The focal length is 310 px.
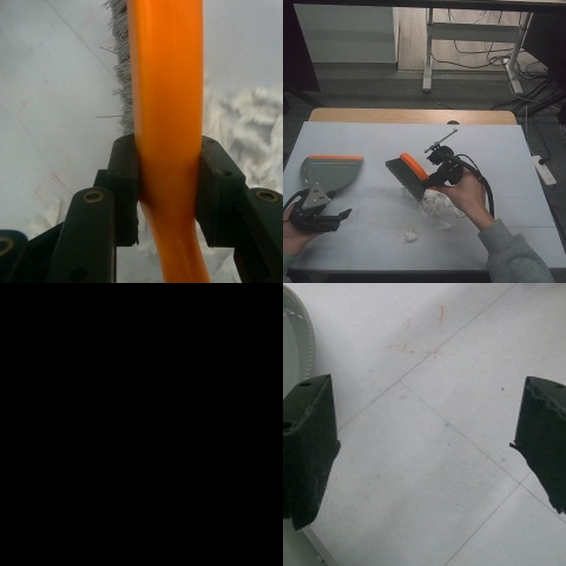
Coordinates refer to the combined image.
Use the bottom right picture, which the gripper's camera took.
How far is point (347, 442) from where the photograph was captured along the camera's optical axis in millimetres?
172

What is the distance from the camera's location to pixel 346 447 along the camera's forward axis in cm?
17.0

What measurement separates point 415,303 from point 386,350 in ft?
0.151

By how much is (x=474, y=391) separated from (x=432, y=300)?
0.082 meters

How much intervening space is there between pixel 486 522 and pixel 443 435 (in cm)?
5.1

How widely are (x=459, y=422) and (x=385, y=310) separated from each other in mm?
103

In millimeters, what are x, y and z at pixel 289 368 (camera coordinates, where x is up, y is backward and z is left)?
(37, -198, 90)

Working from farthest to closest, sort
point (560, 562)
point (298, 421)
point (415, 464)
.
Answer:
1. point (415, 464)
2. point (560, 562)
3. point (298, 421)

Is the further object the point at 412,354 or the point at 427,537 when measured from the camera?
the point at 412,354

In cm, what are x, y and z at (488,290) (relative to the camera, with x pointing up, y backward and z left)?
(9.5, -22.2, -4.6)

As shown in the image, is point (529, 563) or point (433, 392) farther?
point (433, 392)

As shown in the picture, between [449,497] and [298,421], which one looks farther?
[449,497]

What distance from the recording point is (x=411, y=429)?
17.4 centimetres

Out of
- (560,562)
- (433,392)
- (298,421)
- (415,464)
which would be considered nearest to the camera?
(298,421)

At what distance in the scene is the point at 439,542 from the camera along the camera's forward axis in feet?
0.476

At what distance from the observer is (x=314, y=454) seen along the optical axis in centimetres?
8.3

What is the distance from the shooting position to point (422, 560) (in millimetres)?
142

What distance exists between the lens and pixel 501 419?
17.4 cm

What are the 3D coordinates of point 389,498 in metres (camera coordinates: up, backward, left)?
(-0.038, -0.156, 0.018)

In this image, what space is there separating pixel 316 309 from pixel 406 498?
158 millimetres

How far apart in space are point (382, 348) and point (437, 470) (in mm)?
92

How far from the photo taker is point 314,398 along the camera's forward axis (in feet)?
0.290

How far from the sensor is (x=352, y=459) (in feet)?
0.547
